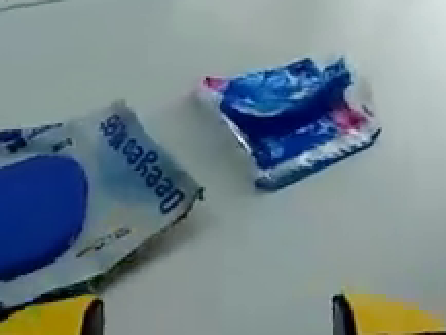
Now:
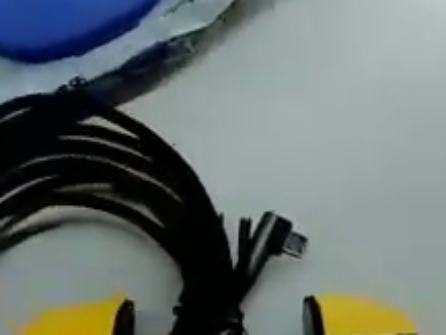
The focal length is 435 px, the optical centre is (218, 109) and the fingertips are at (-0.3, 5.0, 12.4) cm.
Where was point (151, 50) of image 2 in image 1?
[57, 288]
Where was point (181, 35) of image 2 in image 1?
[82, 281]
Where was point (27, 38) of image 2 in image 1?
out of view
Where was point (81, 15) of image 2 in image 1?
[10, 247]
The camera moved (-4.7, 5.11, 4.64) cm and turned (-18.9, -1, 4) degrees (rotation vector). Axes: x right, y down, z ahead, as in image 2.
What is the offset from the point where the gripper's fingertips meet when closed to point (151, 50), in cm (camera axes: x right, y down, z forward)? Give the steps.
Match in image 1: (57, 288)
Lens distortion: too large to triangulate
Depth by eye ≈ 17.0 cm
Right of the camera = (x - centre x) · depth / focal length = (151 - 218) · 17.0 / 435 = -2.6 cm
Down from the camera = (y - centre y) · depth / focal length = (50 - 109) · 17.0 / 435 = -2.3 cm
Offset = (right, down, depth) - fingertips = (-2.6, -2.3, 17.0) - (-0.3, 5.0, 12.4) = (-2.3, -7.3, 4.6) cm
Is that point where the fingertips would close? no
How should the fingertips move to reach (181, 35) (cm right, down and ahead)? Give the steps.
Match in image 1: (82, 281)
Lens distortion: too large to triangulate
Depth by eye ≈ 17.5 cm
Right of the camera = (x - centre x) · depth / focal length = (181 - 218) · 17.5 / 435 = -1.5 cm
Down from the camera = (y - centre y) · depth / focal length = (35 - 109) · 17.5 / 435 = -3.0 cm
Offset = (right, down, depth) - fingertips = (-1.5, -3.0, 17.5) - (-0.3, 5.0, 12.4) = (-1.2, -8.0, 5.1) cm
Is that point where the fingertips would close? no
